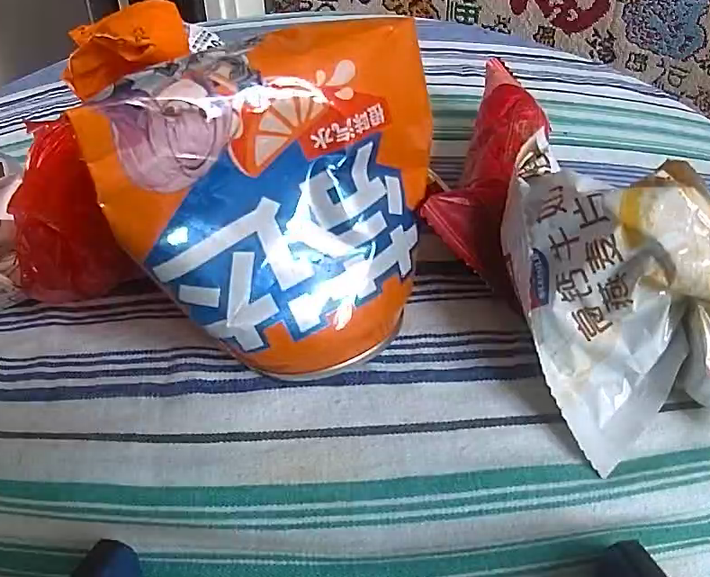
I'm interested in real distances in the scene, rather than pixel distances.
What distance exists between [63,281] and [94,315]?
0.92 inches

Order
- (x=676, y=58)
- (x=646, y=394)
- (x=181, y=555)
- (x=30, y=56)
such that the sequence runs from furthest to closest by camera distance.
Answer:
(x=30, y=56) → (x=676, y=58) → (x=646, y=394) → (x=181, y=555)

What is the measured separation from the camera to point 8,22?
0.64 metres

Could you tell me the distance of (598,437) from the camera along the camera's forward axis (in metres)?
0.12

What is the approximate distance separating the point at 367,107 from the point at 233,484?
3.64 inches

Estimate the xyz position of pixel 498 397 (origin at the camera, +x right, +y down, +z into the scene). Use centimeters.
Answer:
(3.6, 2.7, 13.5)

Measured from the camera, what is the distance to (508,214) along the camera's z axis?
0.450 feet

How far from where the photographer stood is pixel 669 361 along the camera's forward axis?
0.13 metres

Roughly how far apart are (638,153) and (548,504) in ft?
0.62

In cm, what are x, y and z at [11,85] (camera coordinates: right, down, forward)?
(-23.3, -15.0, 31.1)

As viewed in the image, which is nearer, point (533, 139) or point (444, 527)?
point (444, 527)

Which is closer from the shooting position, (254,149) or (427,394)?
(254,149)

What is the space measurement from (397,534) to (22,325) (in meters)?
0.13

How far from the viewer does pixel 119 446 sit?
124mm

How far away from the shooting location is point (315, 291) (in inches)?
4.99

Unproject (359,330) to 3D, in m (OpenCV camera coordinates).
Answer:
(0.001, 0.010, 0.134)

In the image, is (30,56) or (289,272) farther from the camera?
(30,56)

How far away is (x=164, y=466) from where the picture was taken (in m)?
0.12

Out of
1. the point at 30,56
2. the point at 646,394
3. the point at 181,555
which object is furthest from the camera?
the point at 30,56

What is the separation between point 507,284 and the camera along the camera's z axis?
0.485 feet

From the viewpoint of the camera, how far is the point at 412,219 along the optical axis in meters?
0.14

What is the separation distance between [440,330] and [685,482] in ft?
0.26
